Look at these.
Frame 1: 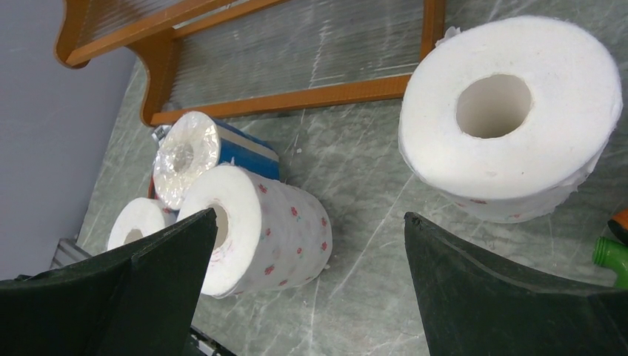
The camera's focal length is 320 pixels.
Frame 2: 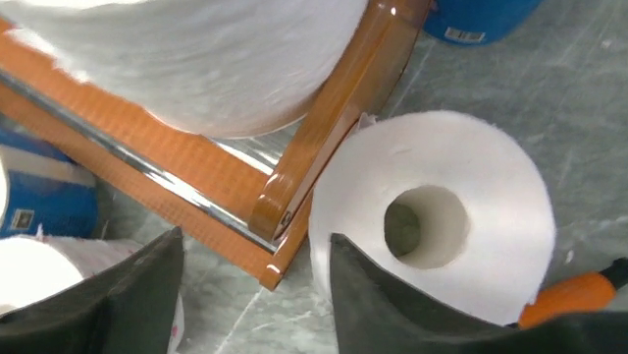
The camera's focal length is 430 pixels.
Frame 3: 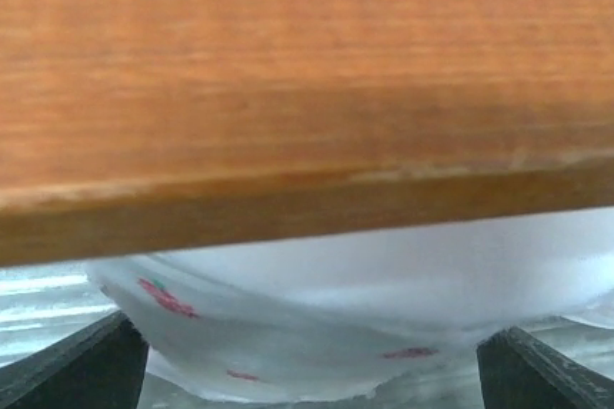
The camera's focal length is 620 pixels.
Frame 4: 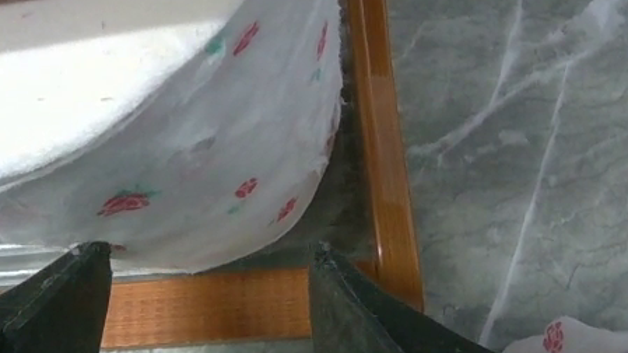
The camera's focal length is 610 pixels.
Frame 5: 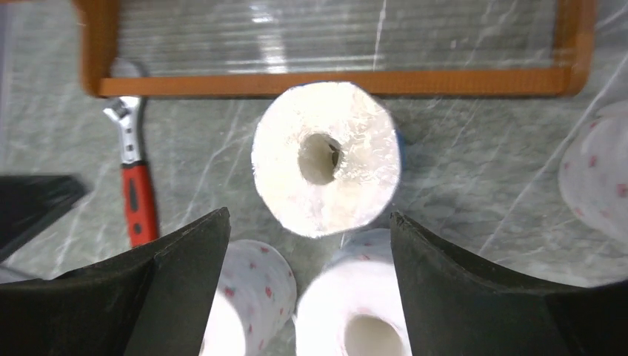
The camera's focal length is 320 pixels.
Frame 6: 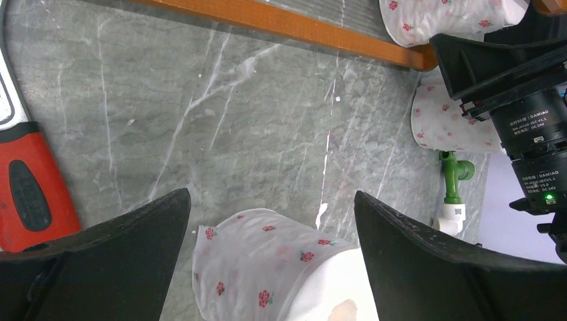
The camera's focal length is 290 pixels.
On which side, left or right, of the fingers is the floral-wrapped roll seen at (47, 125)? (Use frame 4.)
left
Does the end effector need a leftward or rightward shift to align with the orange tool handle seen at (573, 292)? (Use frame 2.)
right
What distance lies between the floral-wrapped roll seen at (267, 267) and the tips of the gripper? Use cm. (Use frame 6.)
6.2 cm
